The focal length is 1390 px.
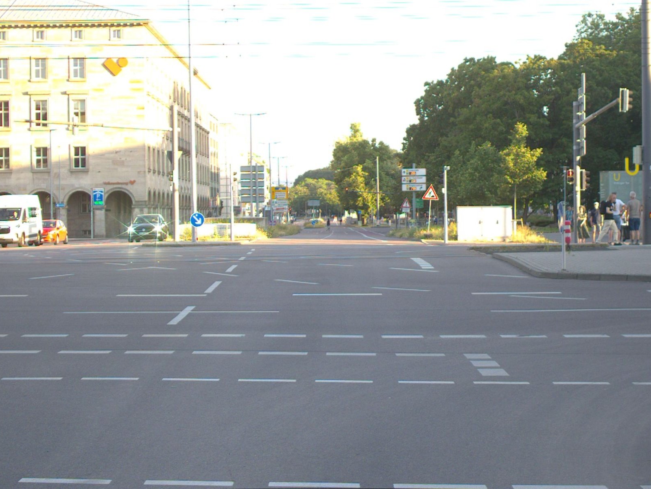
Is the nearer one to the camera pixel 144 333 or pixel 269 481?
pixel 269 481

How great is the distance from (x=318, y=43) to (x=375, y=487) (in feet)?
94.4

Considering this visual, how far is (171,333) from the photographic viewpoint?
1678 cm

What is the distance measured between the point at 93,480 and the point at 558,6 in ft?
99.5

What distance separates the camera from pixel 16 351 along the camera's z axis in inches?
588

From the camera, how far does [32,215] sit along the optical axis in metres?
70.7

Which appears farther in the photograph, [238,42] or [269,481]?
[238,42]

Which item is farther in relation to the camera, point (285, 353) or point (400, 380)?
point (285, 353)

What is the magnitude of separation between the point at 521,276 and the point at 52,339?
42.1ft

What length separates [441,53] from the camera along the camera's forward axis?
39.1 m

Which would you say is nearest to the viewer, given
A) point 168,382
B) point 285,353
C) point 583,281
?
point 168,382

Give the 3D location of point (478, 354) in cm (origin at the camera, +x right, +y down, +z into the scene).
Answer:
(162, 116, 1479)

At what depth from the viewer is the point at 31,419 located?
10.2 meters

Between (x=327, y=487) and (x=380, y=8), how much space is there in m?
29.0

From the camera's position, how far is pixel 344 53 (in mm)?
39019

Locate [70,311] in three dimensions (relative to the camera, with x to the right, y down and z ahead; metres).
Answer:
(-3.64, 0.95, 19.94)

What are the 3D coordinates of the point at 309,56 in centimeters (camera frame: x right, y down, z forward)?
(-44, -520, 3893)

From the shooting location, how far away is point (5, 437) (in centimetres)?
941

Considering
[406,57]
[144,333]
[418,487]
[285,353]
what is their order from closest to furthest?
[418,487] → [285,353] → [144,333] → [406,57]

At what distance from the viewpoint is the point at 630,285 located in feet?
78.8

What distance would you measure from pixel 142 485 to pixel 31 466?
0.84 meters

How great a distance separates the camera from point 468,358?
14441 mm

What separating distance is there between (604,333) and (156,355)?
556cm
